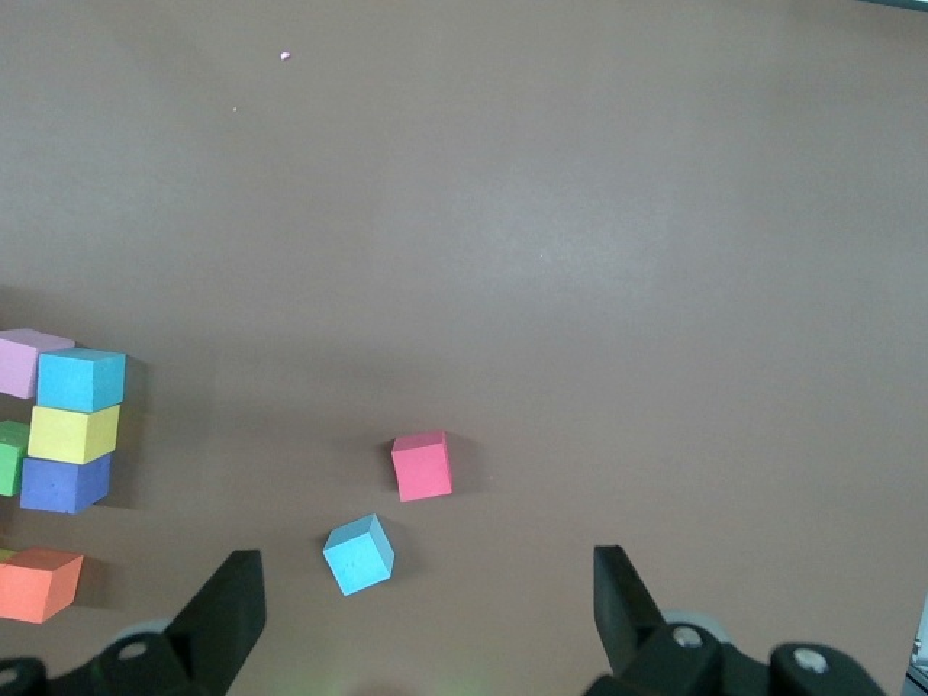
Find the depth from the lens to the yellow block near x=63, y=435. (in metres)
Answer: 0.609
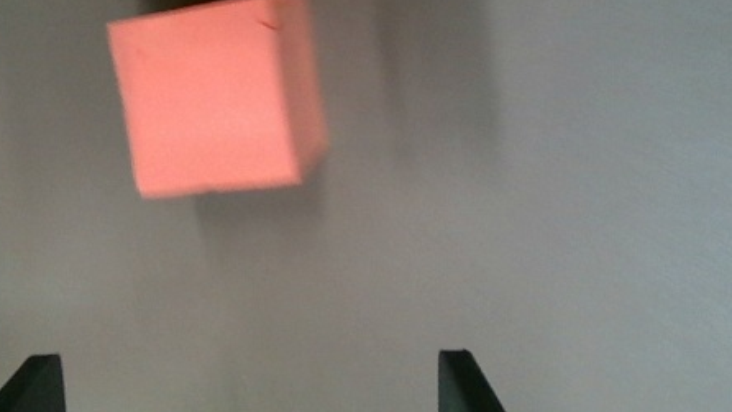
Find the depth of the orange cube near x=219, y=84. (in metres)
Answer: 0.213
